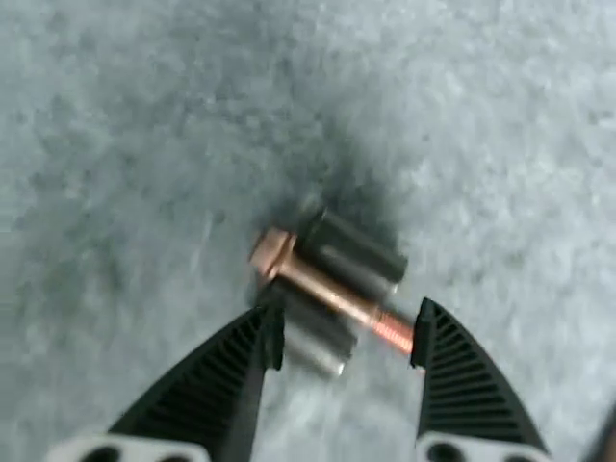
Checking: how far is point <128, 285> from my camera right now?
[A] 28.2 cm
[B] 14.0 cm
[C] 56.8 cm
[D] 114.6 cm

[B] 14.0 cm

Which object, point <439, 325> or point <81, 95>, has more distance to the camera?
[A] point <81, 95>
[B] point <439, 325>

[A] point <81, 95>

From point <439, 325>, how far is point <227, 269>?
[A] 3.9 cm
[B] 22.8 cm
[C] 7.0 cm
[D] 12.6 cm

[C] 7.0 cm

What's the camera's distance to point <513, 373>?
[A] 15.6 cm
[B] 34.2 cm
[C] 75.0 cm

[A] 15.6 cm

Next, the distance between point <513, 373> and point <251, 223>.
[A] 5.5 cm
[B] 10.7 cm

[B] 10.7 cm

Camera-to-point <593, 392> range?
[A] 9.4 cm
[B] 16.0 cm
[C] 27.3 cm

[B] 16.0 cm

What depth does the camera see point <251, 223> at?
[A] 52.7 cm
[B] 7.7 cm
[C] 14.6 cm
[D] 27.7 cm

[C] 14.6 cm

how far away is point <227, 269> from the camera in this shot
[A] 14.4 cm
[B] 10.2 cm

[A] 14.4 cm

